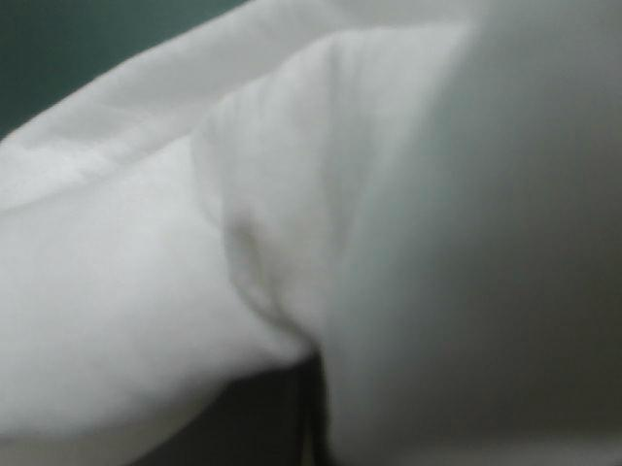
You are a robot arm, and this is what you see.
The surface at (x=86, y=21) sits 115 mm from the camera.
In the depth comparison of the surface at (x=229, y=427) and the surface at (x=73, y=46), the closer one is the surface at (x=229, y=427).
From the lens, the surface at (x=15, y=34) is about 114 mm away.
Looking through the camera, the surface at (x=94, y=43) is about 115 mm away.
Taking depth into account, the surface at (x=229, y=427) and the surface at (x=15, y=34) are 103 mm apart.
